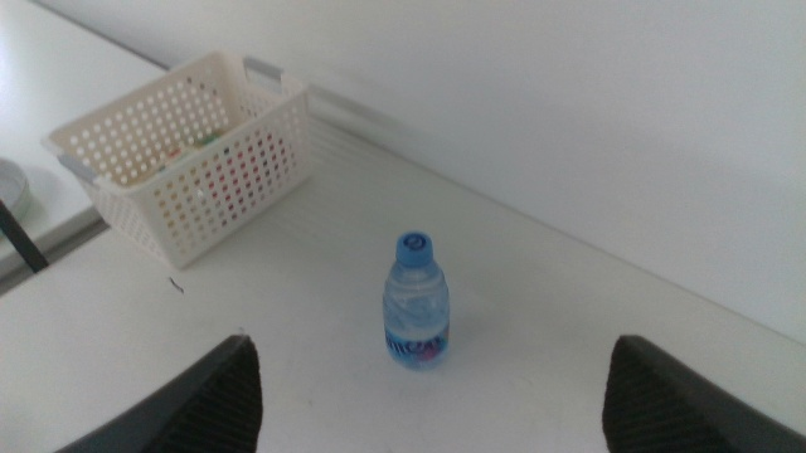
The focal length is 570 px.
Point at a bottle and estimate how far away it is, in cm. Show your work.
Position in the image: (416, 293)
Edge pixels: (383, 300), (447, 300)
Span in pixels = 447 - 383 = 64 px
Actual span ≈ 6.0 cm
Distance from the camera = focal length * actual span / span in pixels = 570 * 6.0 / 64 = 53.4 cm
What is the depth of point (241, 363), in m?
0.105
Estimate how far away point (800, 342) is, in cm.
59.2
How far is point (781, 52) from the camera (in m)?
0.446
